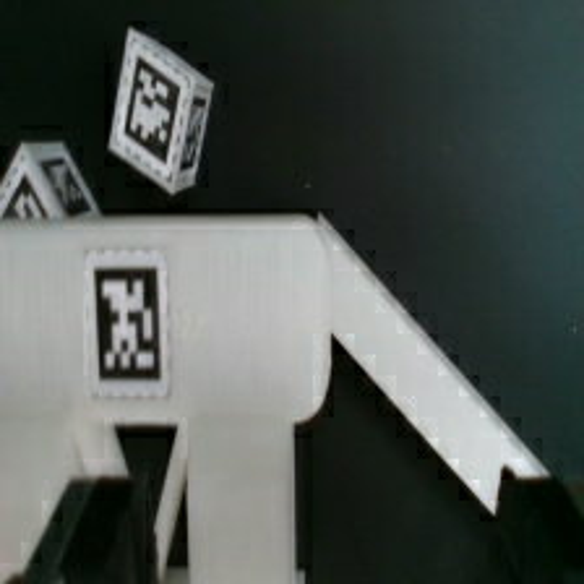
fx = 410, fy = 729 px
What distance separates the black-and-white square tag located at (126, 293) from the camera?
approx. 12cm
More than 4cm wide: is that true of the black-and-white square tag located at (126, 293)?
no
